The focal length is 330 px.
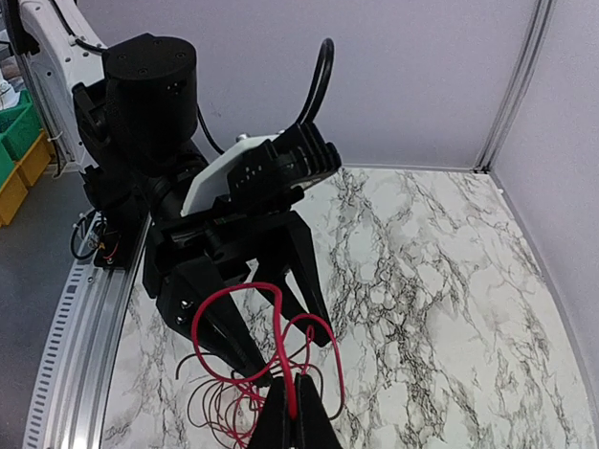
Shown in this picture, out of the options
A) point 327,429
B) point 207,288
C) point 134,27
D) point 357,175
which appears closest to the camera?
point 327,429

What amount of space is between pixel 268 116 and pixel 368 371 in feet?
1.62

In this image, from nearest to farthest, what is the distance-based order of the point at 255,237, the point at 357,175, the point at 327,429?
the point at 327,429
the point at 255,237
the point at 357,175

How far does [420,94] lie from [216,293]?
23.79 inches

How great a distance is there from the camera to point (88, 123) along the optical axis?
8.63 inches

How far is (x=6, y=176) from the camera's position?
0.49 meters

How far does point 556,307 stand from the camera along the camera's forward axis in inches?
17.59

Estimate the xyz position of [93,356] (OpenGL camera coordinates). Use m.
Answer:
(-0.285, -0.184, -0.371)

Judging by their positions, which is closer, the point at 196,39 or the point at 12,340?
the point at 12,340

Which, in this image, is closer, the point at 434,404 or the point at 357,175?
the point at 434,404

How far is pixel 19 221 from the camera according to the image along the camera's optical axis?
0.52 meters

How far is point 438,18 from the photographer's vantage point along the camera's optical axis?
0.48m

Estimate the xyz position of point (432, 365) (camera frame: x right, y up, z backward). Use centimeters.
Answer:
(18.0, -18.8, -39.2)

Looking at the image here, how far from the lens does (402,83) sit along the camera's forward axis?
0.59 metres

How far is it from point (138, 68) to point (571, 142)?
64.9cm

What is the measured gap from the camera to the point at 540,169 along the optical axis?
53.6 cm

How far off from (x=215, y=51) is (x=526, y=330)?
705 mm

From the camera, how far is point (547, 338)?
40.9 cm

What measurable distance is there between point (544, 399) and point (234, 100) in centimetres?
74.0

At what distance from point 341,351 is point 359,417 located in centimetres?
9.1

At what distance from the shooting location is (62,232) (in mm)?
511

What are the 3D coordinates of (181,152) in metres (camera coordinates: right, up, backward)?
(-0.082, 0.050, -0.216)

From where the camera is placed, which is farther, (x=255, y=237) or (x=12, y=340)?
(x=12, y=340)
